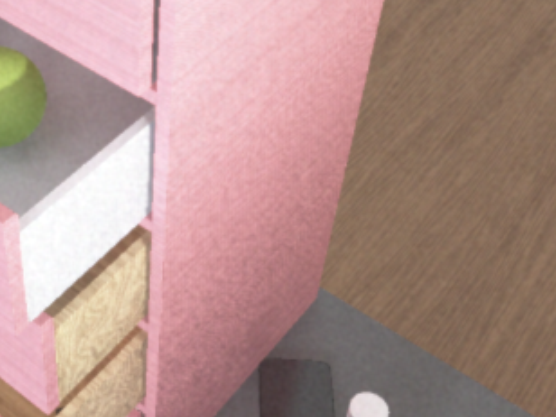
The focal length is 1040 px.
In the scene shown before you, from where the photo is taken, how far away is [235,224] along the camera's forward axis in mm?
848

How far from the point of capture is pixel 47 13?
2.088 ft

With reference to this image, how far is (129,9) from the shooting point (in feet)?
1.930

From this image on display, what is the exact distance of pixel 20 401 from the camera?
90.5 centimetres

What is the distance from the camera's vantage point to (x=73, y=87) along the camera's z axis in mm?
812

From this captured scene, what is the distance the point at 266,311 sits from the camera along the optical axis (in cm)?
104.8

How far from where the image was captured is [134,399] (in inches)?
35.80

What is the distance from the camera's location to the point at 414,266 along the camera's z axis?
2276mm
